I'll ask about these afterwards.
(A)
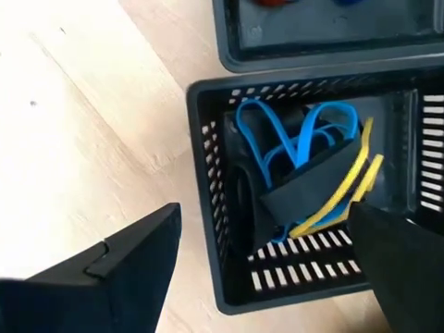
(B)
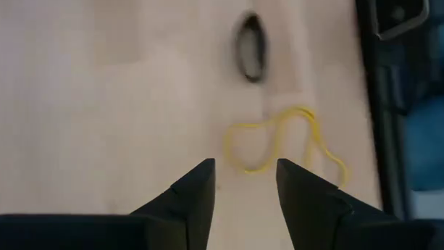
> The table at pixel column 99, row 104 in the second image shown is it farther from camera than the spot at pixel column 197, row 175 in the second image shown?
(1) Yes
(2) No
(1) Yes
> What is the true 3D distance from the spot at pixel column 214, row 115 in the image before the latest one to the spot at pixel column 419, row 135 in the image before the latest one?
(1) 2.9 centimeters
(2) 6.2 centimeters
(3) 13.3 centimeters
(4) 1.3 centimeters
(3) 13.3 centimeters
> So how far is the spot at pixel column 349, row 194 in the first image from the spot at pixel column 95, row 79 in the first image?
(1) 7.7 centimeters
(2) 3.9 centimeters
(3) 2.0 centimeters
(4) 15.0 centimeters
(4) 15.0 centimeters
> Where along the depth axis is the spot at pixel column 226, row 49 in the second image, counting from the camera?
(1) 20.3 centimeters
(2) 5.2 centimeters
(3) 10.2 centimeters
(1) 20.3 centimeters
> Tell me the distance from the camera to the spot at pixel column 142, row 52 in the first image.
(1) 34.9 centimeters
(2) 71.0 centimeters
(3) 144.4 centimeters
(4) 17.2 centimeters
(4) 17.2 centimeters
